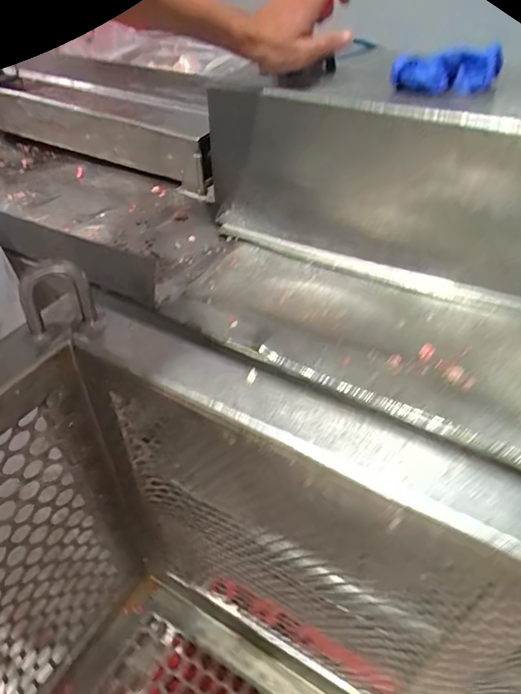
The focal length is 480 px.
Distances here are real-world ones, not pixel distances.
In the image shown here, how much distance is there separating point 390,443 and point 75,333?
353 mm

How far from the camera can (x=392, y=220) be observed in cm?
65.8

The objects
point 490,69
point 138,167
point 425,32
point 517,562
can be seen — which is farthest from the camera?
point 138,167

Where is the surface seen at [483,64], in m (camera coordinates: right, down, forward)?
(0.259, -0.329, 0.555)

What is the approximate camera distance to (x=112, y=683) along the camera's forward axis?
822mm

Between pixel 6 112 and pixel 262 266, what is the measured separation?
2.404 ft

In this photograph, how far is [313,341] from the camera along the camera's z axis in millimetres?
573

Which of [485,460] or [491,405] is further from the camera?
[491,405]

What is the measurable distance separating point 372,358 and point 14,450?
413mm

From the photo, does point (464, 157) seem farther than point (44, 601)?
No

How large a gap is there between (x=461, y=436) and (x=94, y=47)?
5.264ft

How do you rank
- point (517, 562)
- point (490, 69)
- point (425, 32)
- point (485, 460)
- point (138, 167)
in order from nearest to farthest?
point (517, 562)
point (485, 460)
point (490, 69)
point (425, 32)
point (138, 167)

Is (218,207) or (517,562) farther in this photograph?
(218,207)

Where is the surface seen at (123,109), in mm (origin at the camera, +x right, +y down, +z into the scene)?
(-267, -460, 926)

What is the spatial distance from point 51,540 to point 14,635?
0.518ft

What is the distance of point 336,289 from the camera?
0.653 m

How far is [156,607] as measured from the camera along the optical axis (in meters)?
0.890

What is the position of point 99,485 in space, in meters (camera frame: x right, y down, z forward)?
(-0.228, 0.195, 0.675)

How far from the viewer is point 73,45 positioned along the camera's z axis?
4.831 feet

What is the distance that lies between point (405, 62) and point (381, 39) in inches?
9.94

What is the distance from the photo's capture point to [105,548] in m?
0.777

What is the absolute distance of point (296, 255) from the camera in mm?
710

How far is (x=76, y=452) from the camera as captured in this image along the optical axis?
60.8cm
